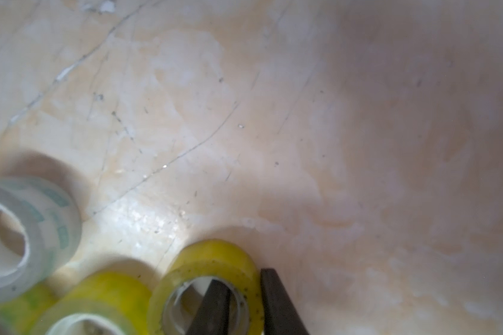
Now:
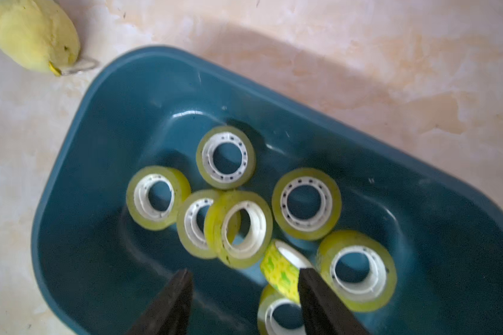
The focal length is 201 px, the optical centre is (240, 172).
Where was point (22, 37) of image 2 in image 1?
out of view
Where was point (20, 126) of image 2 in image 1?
out of view
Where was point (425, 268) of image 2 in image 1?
out of view
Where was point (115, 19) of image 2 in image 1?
out of view
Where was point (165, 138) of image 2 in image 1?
out of view
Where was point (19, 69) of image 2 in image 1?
out of view
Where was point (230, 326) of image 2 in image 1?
out of view
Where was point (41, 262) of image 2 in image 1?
out of view
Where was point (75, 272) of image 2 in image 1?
out of view
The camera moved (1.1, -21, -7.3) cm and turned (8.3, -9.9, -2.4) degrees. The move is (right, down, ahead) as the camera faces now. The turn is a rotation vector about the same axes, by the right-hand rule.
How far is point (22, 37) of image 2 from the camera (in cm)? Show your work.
Same point in image 1: out of view, so can't triangulate
Depth ≈ 15.7 cm
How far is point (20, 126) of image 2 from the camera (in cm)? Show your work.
Same point in image 1: out of view, so can't triangulate
Depth ≈ 21.1 cm
